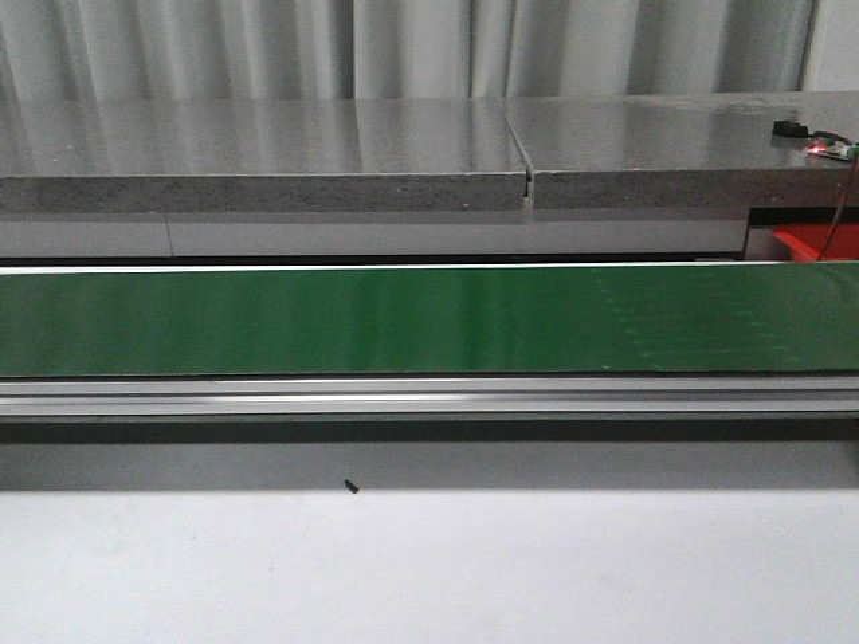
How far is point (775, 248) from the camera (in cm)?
67.3
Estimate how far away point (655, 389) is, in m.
0.345
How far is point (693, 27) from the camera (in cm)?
121.8
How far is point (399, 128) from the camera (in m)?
1.312
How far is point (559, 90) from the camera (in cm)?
126.9
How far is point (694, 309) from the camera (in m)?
0.404
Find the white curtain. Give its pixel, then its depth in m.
(51, 50), 1.271 m
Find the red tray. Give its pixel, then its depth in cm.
(807, 239), 66.2 cm
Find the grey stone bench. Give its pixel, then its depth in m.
(614, 175), 0.634 m
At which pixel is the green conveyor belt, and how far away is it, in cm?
(768, 317), 38.8 cm
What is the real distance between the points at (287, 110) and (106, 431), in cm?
100.5
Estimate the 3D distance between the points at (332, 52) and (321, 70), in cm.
3.9
